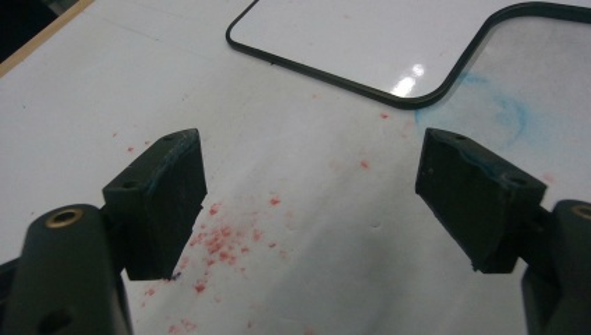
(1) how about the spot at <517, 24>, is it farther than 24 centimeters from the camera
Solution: No
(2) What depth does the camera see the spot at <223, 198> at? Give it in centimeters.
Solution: 15.4
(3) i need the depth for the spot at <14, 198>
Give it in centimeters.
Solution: 20.1
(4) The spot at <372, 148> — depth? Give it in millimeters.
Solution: 144
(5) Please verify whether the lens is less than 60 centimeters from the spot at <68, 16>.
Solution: Yes
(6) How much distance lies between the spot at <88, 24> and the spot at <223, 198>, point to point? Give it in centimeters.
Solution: 28.2
